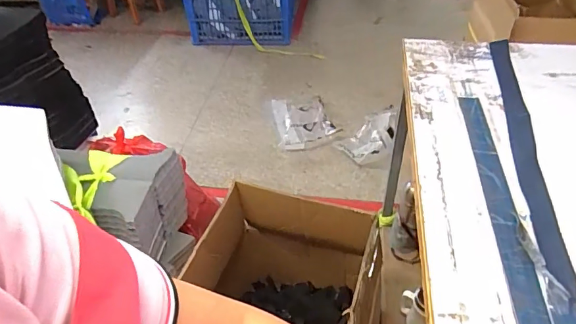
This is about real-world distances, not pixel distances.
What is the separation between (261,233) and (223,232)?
0.101 metres

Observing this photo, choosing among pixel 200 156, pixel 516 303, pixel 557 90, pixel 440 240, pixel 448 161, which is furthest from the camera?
pixel 200 156

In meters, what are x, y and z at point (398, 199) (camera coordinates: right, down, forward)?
(0.298, 0.101, 1.167)

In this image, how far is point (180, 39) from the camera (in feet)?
7.869

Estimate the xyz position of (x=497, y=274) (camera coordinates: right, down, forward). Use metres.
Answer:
(0.253, 0.136, 0.521)

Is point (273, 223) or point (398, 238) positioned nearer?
point (273, 223)

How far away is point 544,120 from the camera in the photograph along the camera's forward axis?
2.496 ft

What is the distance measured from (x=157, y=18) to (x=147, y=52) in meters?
0.399

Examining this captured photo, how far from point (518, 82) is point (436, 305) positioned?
1.871 feet

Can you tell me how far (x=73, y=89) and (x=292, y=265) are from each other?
748 millimetres

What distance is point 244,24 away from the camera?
2329 millimetres

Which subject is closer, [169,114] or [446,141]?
[446,141]

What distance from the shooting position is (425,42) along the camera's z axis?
963 millimetres

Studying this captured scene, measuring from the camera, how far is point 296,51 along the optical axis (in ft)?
7.768

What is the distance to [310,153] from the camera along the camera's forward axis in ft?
5.854

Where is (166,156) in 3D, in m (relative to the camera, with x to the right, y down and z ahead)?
(-0.285, -0.013, 1.013)

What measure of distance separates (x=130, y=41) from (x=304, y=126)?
128.1cm

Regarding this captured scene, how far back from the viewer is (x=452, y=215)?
23.45 inches

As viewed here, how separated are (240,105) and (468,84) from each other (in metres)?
1.287

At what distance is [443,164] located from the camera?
0.673 meters

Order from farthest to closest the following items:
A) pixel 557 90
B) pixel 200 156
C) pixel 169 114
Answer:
pixel 169 114 → pixel 200 156 → pixel 557 90

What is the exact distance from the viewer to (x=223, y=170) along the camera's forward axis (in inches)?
68.43

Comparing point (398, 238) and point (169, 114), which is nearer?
point (398, 238)
